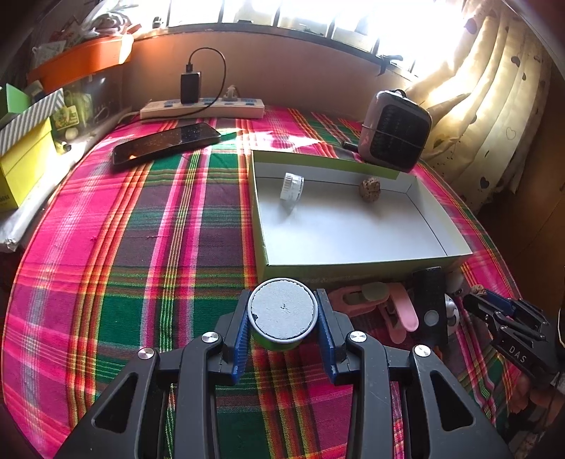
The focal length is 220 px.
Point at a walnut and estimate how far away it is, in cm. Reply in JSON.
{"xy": [369, 189], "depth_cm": 23.4}
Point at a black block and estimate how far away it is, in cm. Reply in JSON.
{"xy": [429, 304], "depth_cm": 13.9}
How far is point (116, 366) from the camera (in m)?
0.092
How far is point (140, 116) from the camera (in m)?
0.309
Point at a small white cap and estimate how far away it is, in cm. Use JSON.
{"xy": [291, 185], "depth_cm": 20.2}
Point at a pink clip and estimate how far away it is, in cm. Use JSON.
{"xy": [405, 310], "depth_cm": 13.6}
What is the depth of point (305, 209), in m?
0.218
